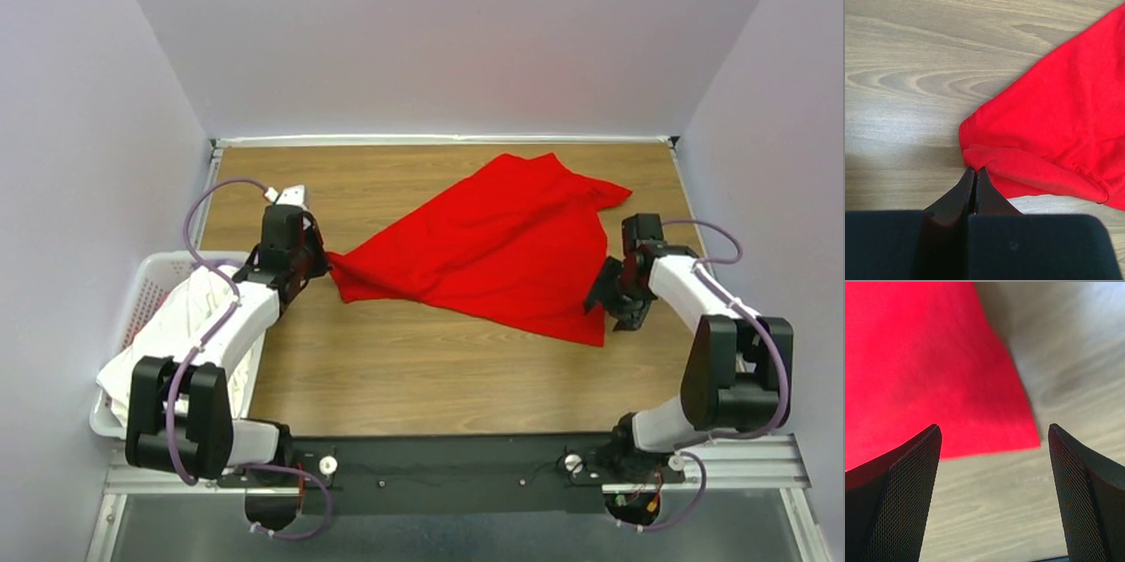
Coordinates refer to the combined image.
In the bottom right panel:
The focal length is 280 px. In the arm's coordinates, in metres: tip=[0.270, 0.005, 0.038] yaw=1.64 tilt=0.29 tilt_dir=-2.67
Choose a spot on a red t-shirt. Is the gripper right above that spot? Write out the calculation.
Red t-shirt: pixel (882, 343)
Where the gripper would land: (999, 401)
Error right in the image ≈ -0.066 m
Error up in the image ≈ 0.037 m
Image right, in the arm's axes = (cos(yaw), sin(yaw)) = (cos(1.64), sin(1.64)) = (-0.069, 0.998)
Image up, in the arm's axes = (-sin(yaw), cos(yaw)) = (-0.998, -0.069)
Move = error right × image right + error up × image up = -0.066 × (-0.069, 0.998) + 0.037 × (-0.998, -0.069) = (-0.032, -0.068) m
New position = tip + move = (0.270, 0.005) + (-0.032, -0.068) = (0.238, -0.063) m
Length of the move = √((-0.032)² + (-0.068)²) = 0.075 m
Lined up (within 0.02 m)? 0.075 ≥ 0.02, so no
